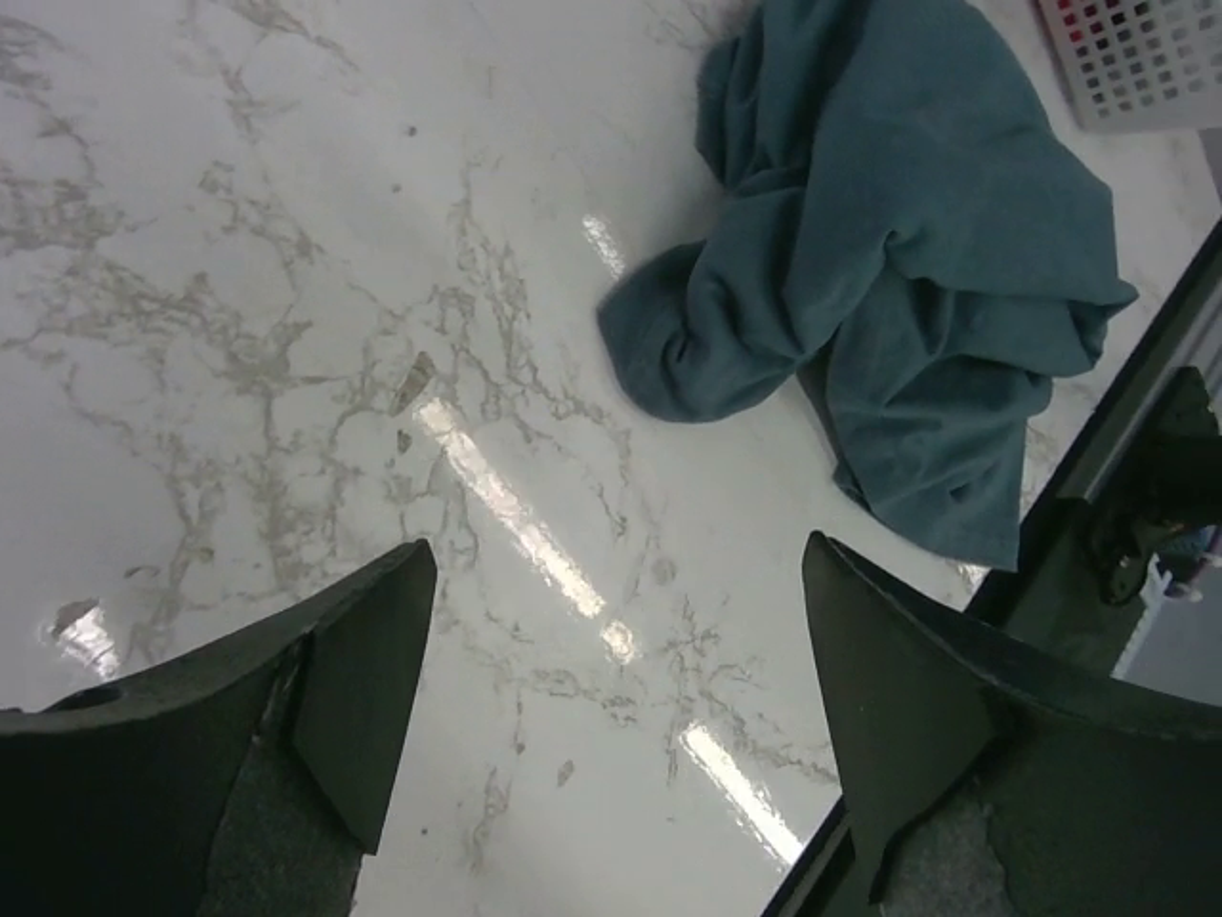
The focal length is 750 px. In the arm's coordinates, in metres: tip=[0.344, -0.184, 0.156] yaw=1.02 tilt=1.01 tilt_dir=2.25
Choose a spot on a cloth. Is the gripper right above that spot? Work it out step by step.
Cloth: at (909, 237)
Where the gripper would land: (433, 527)
Offset right in the picture ≈ 0.151 m
Offset up in the picture ≈ 0.106 m
Picture right, in the arm's axes = (cos(yaw), sin(yaw)) = (cos(1.02), sin(1.02)) = (0.523, 0.852)
Picture up, in the arm's axes = (-sin(yaw), cos(yaw)) = (-0.852, 0.523)
Move = offset right × picture right + offset up × picture up = 0.151 × (0.523, 0.852) + 0.106 × (-0.852, 0.523) = (-0.011, 0.184) m
New position = tip + move = (0.344, -0.184) + (-0.011, 0.184) = (0.333, 0.000) m
Length of the move = √((-0.011)² + 0.184²) = 0.184 m
Lined up (within 0.02 m)? 0.184 ≥ 0.02, so no
